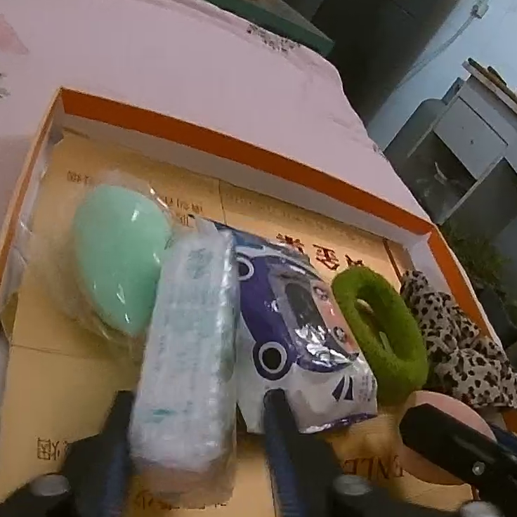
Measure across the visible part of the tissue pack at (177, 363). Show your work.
True size: about 2.3 cm
Endpoints: (142, 363), (233, 365)
Size in pixels = sqrt((233 - 142)^2 + (365 - 363)^2) = 91 px
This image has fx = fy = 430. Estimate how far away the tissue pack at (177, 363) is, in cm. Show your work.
Distance = focal length * true size / size in pixels = 430 * 2.3 / 91 = 10.9 cm
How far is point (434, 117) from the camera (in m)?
1.425
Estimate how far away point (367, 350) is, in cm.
19.0
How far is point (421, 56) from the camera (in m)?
1.970
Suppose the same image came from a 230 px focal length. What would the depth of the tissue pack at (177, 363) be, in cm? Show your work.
Distance = focal length * true size / size in pixels = 230 * 2.3 / 91 = 5.8 cm
